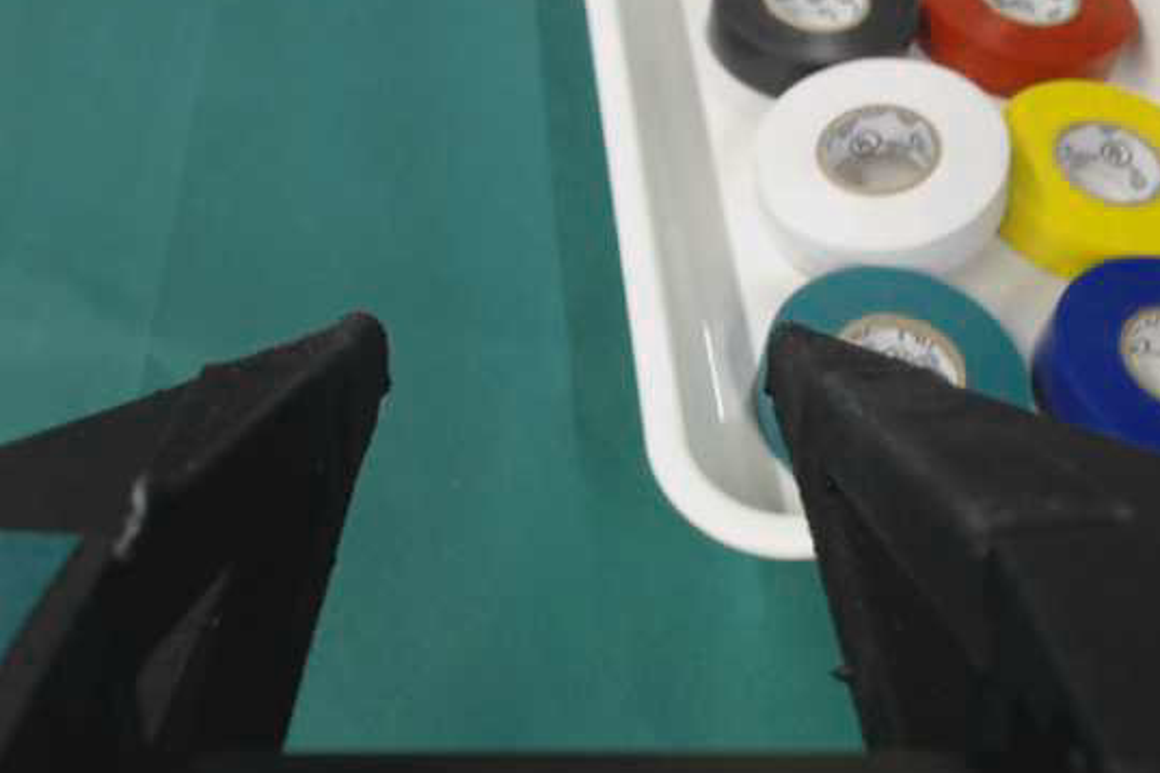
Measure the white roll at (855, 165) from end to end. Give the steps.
Actual size: about 7.3 cm
Edges: (756, 167), (1007, 163)
Apparent size = sqrt((1007 - 756)^2 + (167 - 163)^2) = 251 px
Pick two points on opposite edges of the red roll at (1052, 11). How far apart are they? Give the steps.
Actual size: about 7.4 cm
Edges: (923, 11), (1135, 11)
Apparent size = 1135 - 923 = 212 px
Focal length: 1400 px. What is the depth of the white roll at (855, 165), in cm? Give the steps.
Distance = focal length * actual size / apparent size = 1400 * 7.3 / 251 = 40.7 cm
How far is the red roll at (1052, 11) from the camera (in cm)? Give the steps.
Distance = focal length * actual size / apparent size = 1400 * 7.4 / 212 = 48.9 cm
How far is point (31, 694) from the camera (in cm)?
7.7
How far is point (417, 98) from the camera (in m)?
0.462
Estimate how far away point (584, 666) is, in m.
0.344
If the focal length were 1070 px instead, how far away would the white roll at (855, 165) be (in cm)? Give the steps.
Distance = focal length * actual size / apparent size = 1070 * 7.3 / 251 = 31.1 cm
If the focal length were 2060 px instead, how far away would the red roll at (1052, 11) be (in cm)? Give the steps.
Distance = focal length * actual size / apparent size = 2060 * 7.4 / 212 = 71.9 cm
